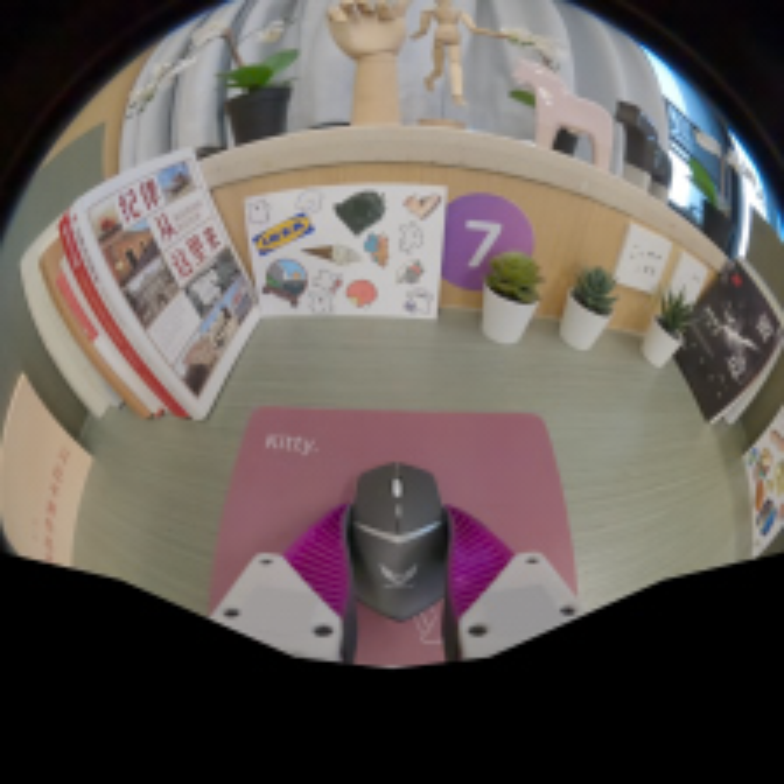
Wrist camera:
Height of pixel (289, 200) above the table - 13.9 cm
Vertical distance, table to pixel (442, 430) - 0.0 cm
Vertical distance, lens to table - 21.2 cm
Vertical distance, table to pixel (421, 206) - 12.7 cm
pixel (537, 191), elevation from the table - 16.1 cm
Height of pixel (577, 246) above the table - 10.8 cm
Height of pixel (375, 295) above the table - 2.7 cm
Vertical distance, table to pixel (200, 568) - 0.0 cm
